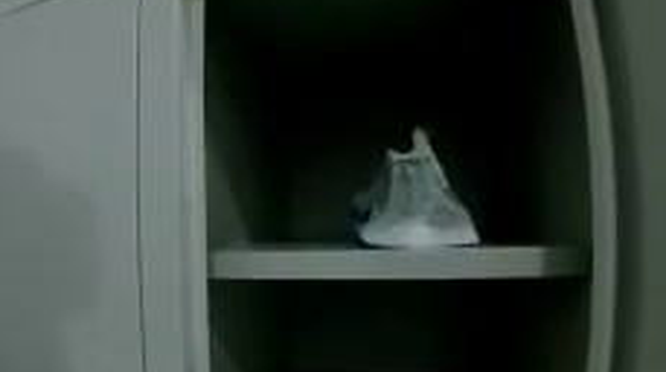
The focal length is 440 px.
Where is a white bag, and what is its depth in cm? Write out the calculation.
Position in the image: (417, 199)
Edges: (359, 232), (449, 184)
Span in the image = sqrt((449 - 359)^2 + (232 - 184)^2) = 102 px
Actual span ≈ 7.8 cm
Depth = focal length * actual span / span in the image = 440 * 7.8 / 102 = 33.6 cm
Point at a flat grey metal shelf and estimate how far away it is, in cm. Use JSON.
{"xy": [306, 263], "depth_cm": 31.2}
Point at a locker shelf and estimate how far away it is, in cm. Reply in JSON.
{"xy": [394, 263], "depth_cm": 29.5}
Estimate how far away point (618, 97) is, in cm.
19.9
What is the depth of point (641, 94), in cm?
18.5
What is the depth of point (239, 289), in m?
0.436
